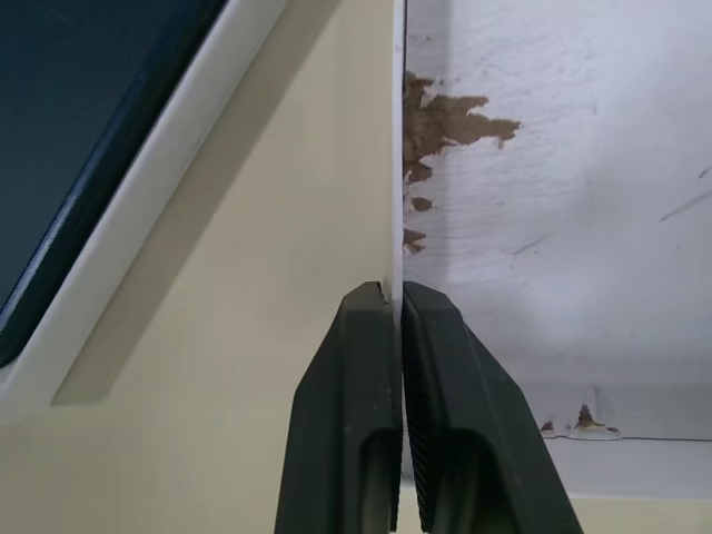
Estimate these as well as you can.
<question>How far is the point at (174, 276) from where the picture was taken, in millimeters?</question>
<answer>Depth: 125 millimeters.</answer>
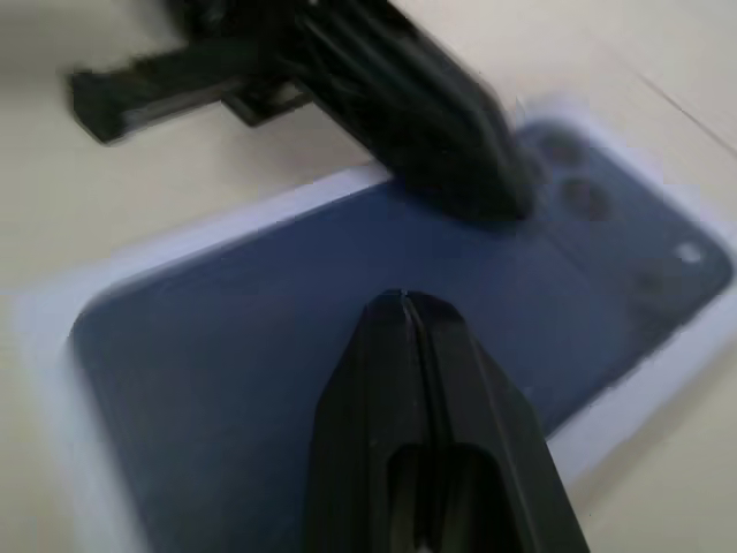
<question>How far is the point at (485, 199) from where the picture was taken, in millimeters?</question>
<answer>Depth: 116 millimeters.</answer>
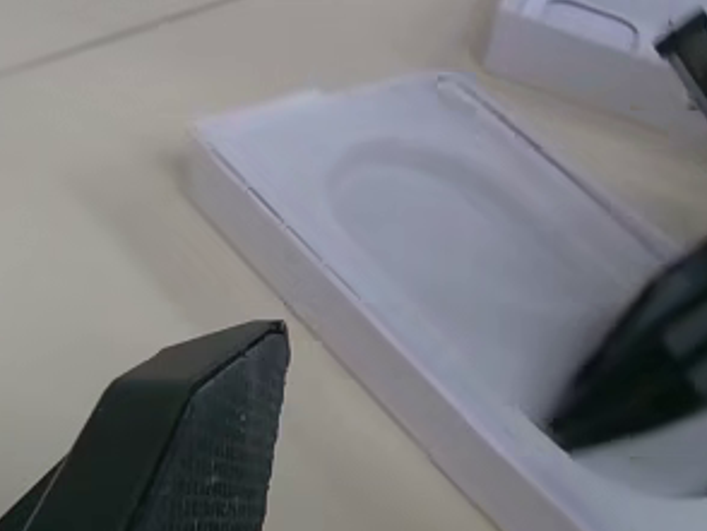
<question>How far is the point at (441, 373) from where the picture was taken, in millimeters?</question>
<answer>Depth: 204 millimeters.</answer>
